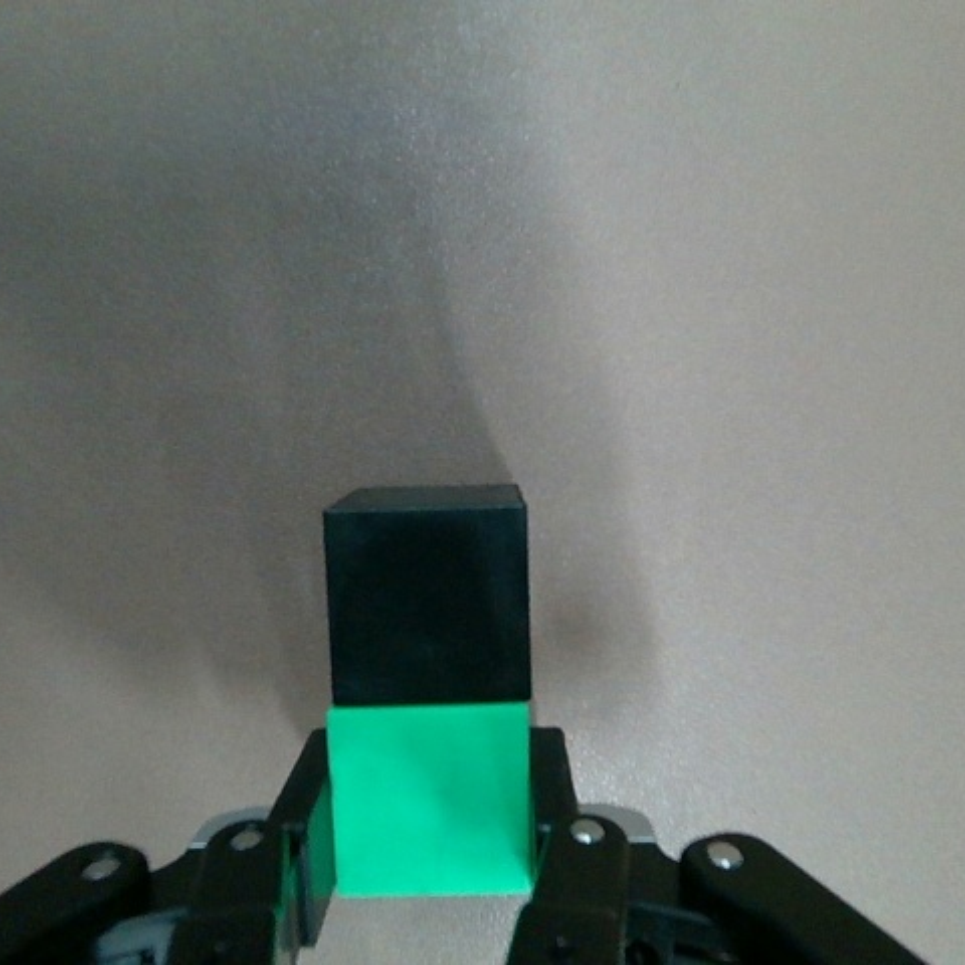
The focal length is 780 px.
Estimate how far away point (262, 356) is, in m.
0.171
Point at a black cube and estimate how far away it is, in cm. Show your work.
Location: (427, 561)
Opposite edges: (328, 598), (527, 592)
Size in the image = sqrt((527 - 328)^2 + (598 - 592)^2) = 199 px
True size ≈ 3.4 cm
Distance from the camera = focal length * true size / size in the image = 780 * 3.4 / 199 = 13.3 cm
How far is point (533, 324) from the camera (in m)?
0.173
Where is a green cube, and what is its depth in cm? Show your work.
Location: (431, 779)
Opposite edges: (334, 802), (528, 797)
Size in the image = sqrt((528 - 334)^2 + (802 - 797)^2) = 194 px
True size ≈ 3.3 cm
Distance from the camera = focal length * true size / size in the image = 780 * 3.3 / 194 = 13.3 cm
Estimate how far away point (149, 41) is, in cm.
17.0
